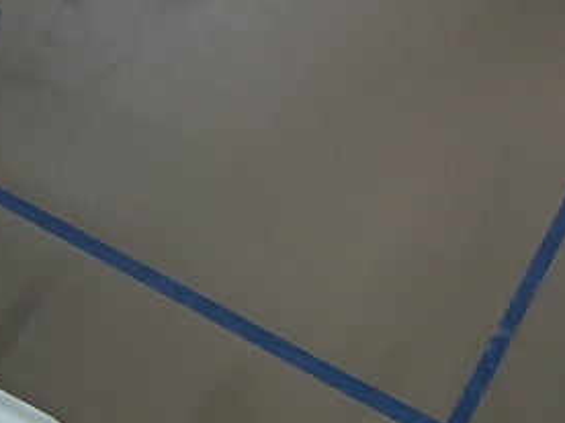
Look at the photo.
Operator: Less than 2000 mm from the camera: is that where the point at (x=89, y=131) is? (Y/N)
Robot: Y
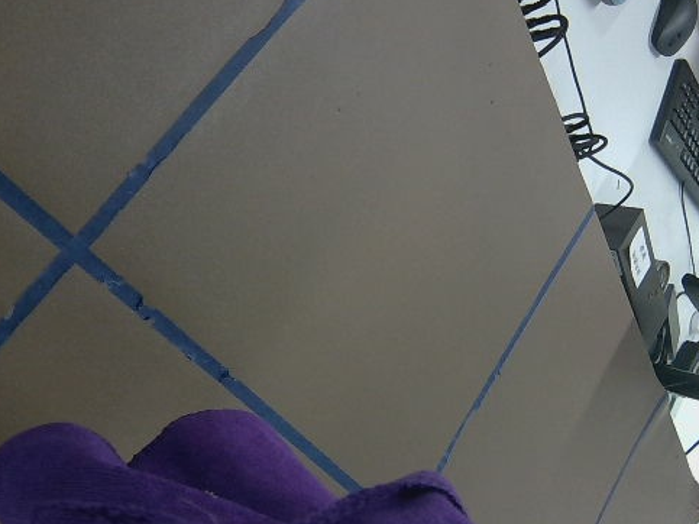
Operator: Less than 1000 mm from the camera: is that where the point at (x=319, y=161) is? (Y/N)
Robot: Y
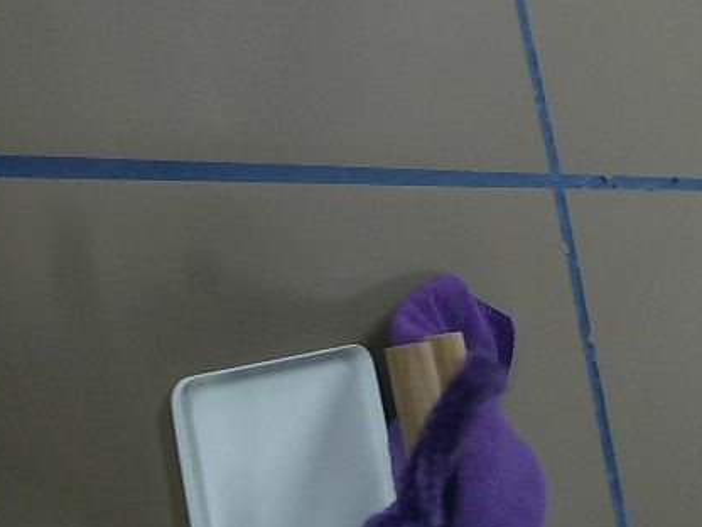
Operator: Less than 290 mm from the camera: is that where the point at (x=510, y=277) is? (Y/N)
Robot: N
